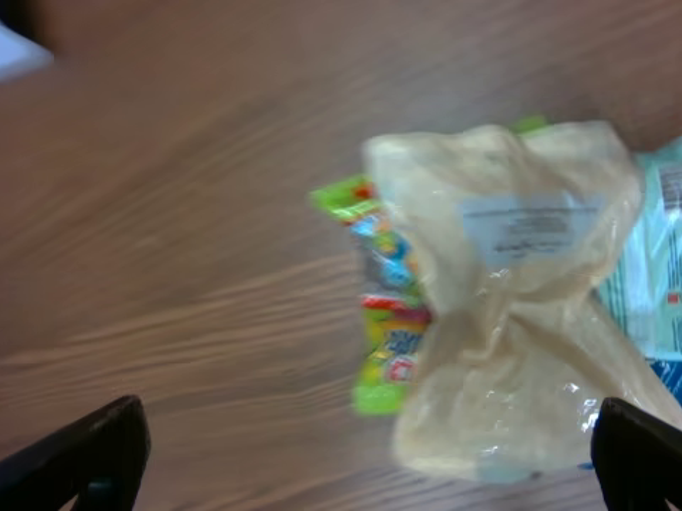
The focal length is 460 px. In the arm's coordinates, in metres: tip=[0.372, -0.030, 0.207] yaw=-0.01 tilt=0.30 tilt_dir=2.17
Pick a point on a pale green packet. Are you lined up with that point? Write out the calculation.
Pale green packet: pixel (654, 293)
Spot straight below the gripper: (420, 263)
Offset right in the image ≈ 0.124 m
Offset up in the image ≈ -0.013 m
Image right, in the arm's axes = (cos(yaw), sin(yaw)) = (cos(-0.01), sin(-0.01)) = (1.000, -0.010)
Image up, in the arm's axes = (-sin(yaw), cos(yaw)) = (0.010, 1.000)
Move = offset right × image right + offset up × image up = 0.124 × (1.000, -0.010) + (-0.013) × (0.010, 1.000) = (0.124, -0.014) m
Goal = tip + move = (0.372, -0.030) + (0.124, -0.014) = (0.496, -0.044) m
Distance to move = √(0.124² + (-0.014)²) = 0.125 m
Lined up (within 0.02 m)? 0.125 ≥ 0.02, so no
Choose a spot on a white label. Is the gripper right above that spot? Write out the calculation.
White label: pixel (519, 227)
Spot straight below the gripper: (420, 263)
Offset right in the image ≈ 0.049 m
Offset up in the image ≈ 0.023 m
Image right, in the arm's axes = (cos(yaw), sin(yaw)) = (cos(-0.01), sin(-0.01)) = (1.000, -0.010)
Image up, in the arm's axes = (-sin(yaw), cos(yaw)) = (0.010, 1.000)
Move = offset right × image right + offset up × image up = 0.049 × (1.000, -0.010) + 0.023 × (0.010, 1.000) = (0.049, 0.023) m
Goal = tip + move = (0.372, -0.030) + (0.049, 0.023) = (0.421, -0.007) m
Distance to move = √(0.049² + 0.023²) = 0.054 m
Lined up (within 0.02 m)? 0.054 ≥ 0.02, so no
